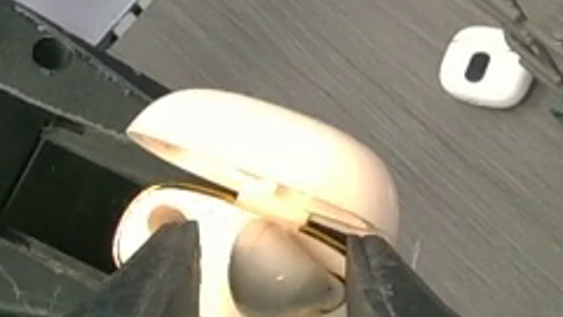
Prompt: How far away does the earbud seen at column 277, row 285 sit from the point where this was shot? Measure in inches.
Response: 6.0 in

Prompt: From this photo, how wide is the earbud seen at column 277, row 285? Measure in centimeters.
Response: 1.7 cm

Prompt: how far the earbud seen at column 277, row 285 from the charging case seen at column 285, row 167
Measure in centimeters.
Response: 2.0 cm

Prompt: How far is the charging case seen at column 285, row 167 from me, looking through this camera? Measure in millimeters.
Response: 149 mm

